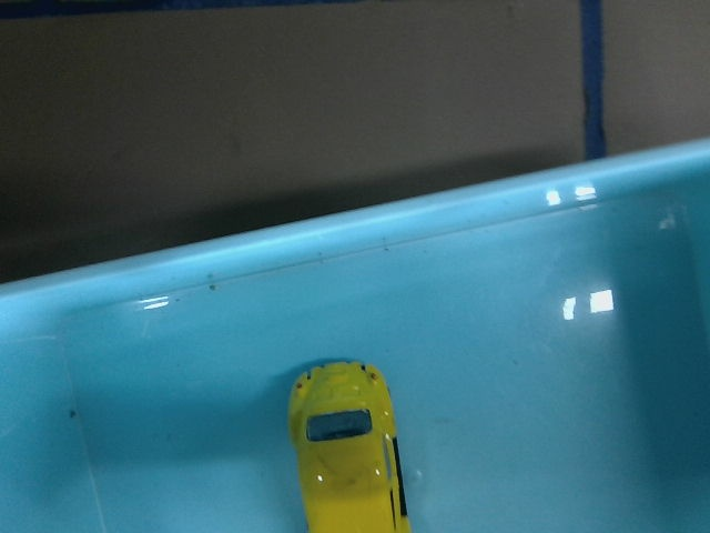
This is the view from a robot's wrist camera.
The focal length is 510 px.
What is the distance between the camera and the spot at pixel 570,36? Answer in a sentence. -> I'd estimate 25 cm.
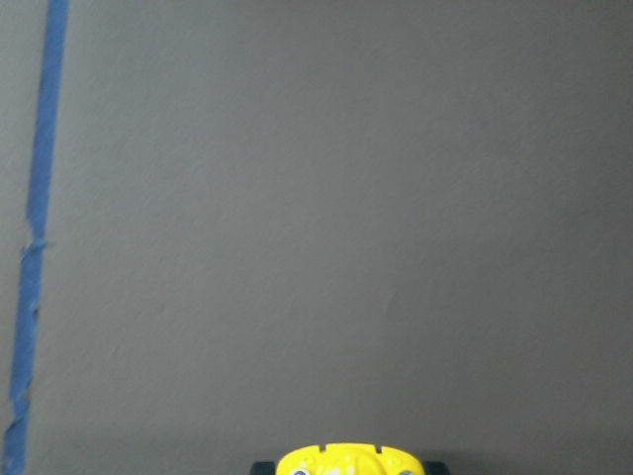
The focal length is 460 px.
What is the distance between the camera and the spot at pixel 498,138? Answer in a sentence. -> I'd estimate 21 cm.
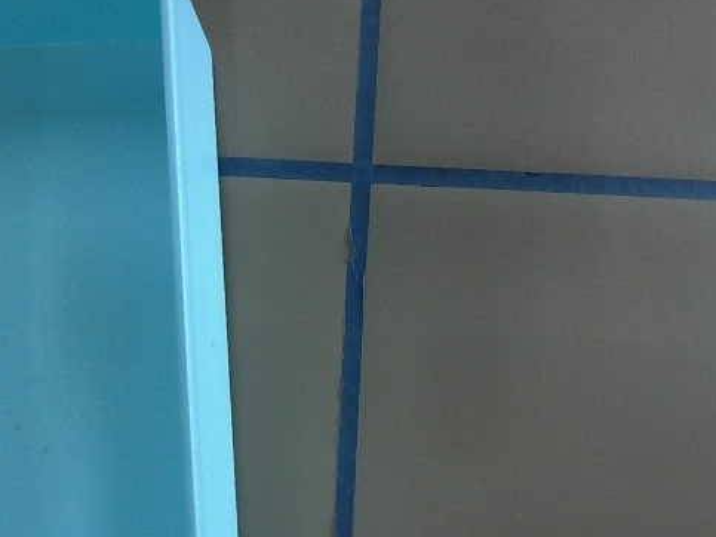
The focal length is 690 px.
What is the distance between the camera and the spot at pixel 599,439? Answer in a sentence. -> I'd estimate 35 cm.
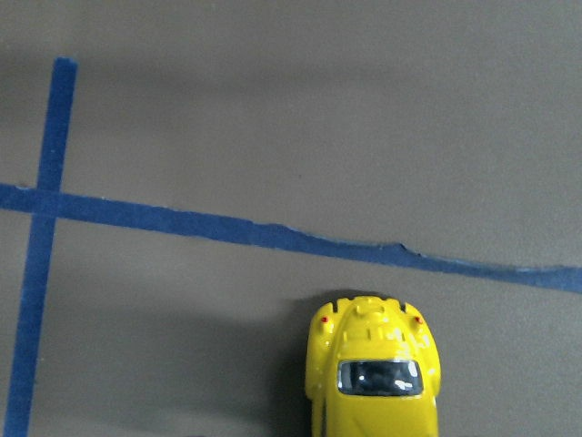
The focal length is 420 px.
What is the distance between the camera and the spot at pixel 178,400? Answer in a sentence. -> I'd estimate 17 cm.
